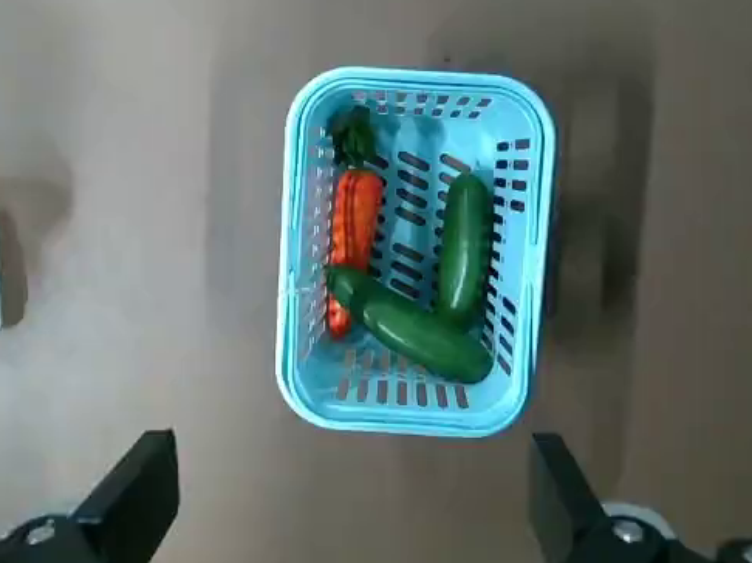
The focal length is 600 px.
Query: Which side of the shopping basket at (519, 288) would you tap to send it away from the middle of the picture, right or left? Format: JSON
Result: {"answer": "left"}
Query: After turning this image 90 degrees to the right, is the shopping basket at (519, 288) in the top or bottom half? Format: JSON
Result: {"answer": "bottom"}
